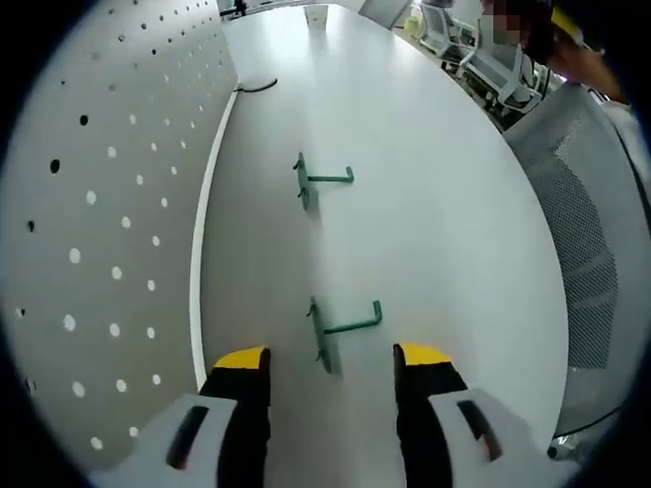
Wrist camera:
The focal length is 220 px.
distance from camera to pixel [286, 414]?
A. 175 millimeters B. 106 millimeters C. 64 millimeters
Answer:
B
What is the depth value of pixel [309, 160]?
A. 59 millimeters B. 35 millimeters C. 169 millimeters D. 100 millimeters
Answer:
C
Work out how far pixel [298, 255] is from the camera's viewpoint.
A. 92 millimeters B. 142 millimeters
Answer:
B
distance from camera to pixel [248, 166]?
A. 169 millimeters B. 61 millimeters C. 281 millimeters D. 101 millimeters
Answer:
A
